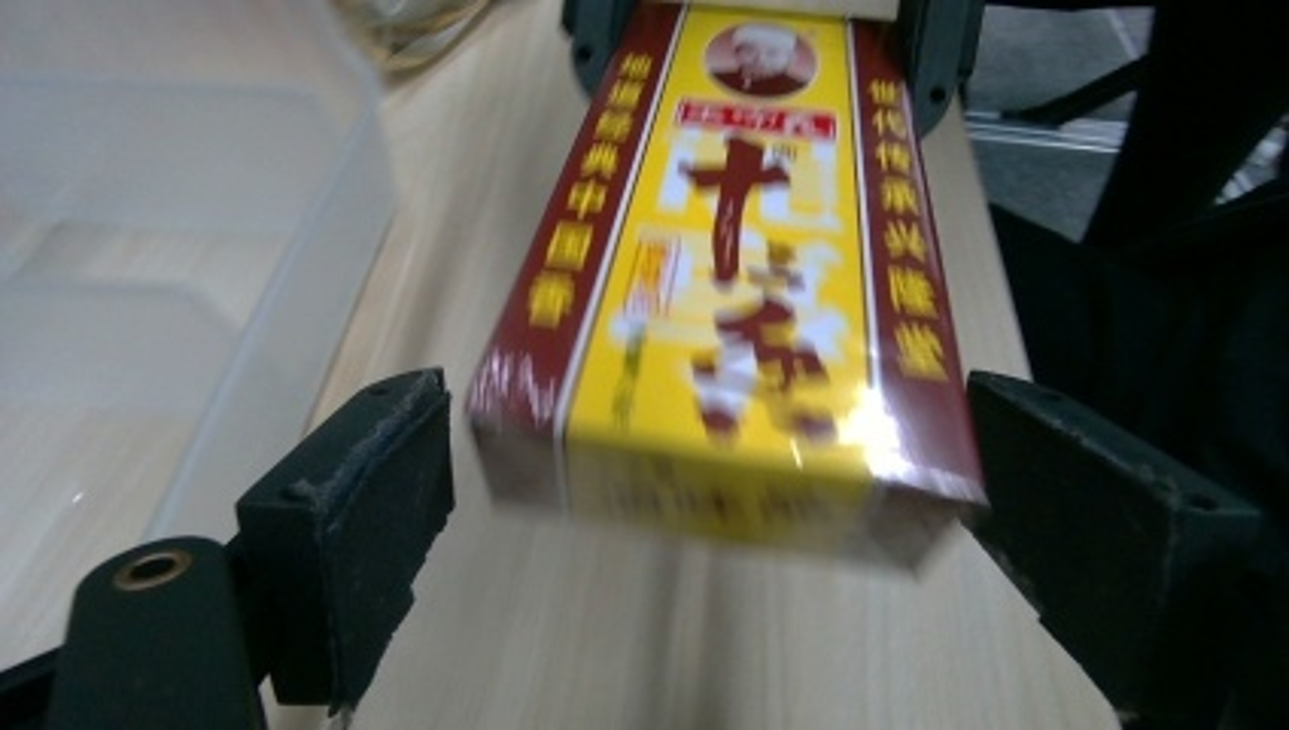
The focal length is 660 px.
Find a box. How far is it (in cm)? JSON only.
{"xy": [718, 387], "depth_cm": 8.2}
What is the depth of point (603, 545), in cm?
17.9
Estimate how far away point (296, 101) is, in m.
0.195
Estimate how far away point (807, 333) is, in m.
0.088
